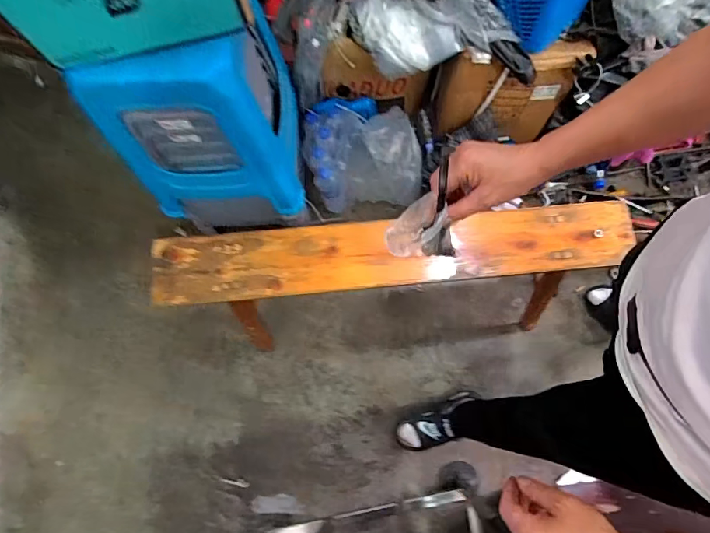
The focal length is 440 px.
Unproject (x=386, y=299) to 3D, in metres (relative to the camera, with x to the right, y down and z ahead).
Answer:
(0.103, 0.105, 1.366)

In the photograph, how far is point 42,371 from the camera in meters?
1.388

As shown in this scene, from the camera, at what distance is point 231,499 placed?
1264mm

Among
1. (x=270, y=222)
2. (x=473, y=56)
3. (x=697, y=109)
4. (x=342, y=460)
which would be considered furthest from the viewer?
(x=270, y=222)

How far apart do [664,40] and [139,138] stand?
1270 mm

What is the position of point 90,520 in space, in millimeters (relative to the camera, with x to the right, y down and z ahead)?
(-735, 712, 1285)

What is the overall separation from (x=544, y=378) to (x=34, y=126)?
1.829m

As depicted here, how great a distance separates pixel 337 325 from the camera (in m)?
1.367

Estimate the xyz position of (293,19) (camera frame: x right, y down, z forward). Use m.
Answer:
(-0.147, -0.609, 1.126)

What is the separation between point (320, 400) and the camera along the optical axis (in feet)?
4.317

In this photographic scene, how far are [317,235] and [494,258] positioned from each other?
0.405 meters

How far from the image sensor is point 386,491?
123.2cm

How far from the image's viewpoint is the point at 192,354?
138.9 cm

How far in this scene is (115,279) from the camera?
4.749 ft

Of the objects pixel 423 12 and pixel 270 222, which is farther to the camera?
pixel 270 222

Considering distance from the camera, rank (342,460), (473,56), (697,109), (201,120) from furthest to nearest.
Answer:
(342,460), (473,56), (201,120), (697,109)

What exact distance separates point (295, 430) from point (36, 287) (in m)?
0.899

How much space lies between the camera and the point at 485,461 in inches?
47.99

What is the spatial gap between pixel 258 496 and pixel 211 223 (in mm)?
801

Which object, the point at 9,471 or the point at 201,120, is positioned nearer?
the point at 201,120

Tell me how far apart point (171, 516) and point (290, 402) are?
44.7 centimetres

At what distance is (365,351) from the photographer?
1.347 meters

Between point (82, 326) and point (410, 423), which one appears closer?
point (410, 423)
